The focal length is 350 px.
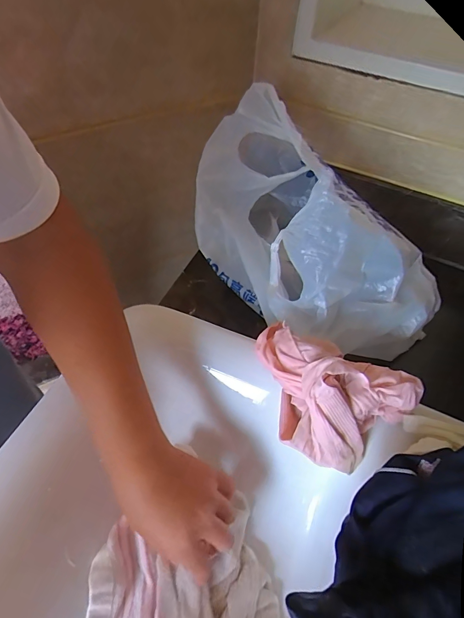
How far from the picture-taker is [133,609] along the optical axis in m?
0.32

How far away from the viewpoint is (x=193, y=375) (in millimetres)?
390

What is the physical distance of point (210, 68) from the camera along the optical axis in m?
0.74

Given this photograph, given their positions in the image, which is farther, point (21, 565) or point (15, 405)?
point (15, 405)

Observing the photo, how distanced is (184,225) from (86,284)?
42.9 cm

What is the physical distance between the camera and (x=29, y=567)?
0.34 m

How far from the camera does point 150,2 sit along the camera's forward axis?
0.66 m

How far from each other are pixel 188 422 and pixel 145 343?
0.10 meters

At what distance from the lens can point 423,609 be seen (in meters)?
0.18

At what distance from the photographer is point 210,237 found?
0.51 m

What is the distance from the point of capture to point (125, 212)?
27.15 inches

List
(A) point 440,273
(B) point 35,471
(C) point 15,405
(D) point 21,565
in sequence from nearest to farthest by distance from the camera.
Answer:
(D) point 21,565
(B) point 35,471
(C) point 15,405
(A) point 440,273

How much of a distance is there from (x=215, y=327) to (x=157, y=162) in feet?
1.20

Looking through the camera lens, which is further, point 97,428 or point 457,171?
point 457,171

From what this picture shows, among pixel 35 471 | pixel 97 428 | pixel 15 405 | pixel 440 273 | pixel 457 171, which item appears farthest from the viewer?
pixel 440 273

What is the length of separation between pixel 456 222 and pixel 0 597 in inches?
28.94

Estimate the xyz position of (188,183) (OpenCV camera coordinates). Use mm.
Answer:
(-76, -219, 614)

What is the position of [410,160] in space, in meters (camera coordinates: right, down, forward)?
(0.286, -0.238, 0.563)

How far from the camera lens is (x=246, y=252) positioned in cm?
48.0

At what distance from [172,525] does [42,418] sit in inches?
8.20

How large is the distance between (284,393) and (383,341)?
0.18 meters

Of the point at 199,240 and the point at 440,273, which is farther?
the point at 440,273

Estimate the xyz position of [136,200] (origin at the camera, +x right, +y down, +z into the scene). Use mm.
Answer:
(-181, -206, 668)
